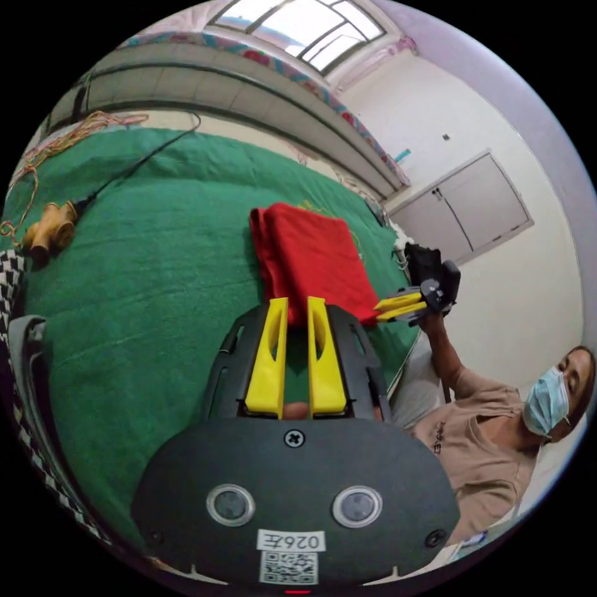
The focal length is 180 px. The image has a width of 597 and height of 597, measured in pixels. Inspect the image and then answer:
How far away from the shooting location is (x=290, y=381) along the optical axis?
218 millimetres

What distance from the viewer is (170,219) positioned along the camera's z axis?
0.638 ft

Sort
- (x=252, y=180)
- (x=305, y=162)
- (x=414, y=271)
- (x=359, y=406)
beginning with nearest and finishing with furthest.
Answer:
(x=359, y=406) → (x=252, y=180) → (x=305, y=162) → (x=414, y=271)

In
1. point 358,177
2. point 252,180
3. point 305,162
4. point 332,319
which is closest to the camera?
point 332,319

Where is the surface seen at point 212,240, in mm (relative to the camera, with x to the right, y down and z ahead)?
(-119, -81, 224)

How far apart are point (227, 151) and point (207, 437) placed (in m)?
0.475

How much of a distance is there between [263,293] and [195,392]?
0.495 ft

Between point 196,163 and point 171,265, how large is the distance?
9.09 inches

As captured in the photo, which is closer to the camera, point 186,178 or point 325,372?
point 325,372

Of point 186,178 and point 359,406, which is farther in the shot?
point 186,178

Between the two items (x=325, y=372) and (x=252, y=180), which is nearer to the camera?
(x=325, y=372)

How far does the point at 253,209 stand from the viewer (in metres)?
0.264

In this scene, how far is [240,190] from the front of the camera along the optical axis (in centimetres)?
30.3

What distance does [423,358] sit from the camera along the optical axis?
0.476m

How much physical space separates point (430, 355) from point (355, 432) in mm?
609

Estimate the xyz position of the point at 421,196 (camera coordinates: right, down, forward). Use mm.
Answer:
(1629, -1363, 1797)

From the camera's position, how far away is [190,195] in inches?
9.00

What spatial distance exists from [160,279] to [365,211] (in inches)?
32.56

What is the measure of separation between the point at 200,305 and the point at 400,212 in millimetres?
2699

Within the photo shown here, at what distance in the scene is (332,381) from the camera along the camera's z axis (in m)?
0.070

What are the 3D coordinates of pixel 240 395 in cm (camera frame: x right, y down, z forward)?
(-2.3, 3.9, 6.3)

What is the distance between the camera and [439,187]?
5.219 feet

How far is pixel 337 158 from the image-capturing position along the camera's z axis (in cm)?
121.5
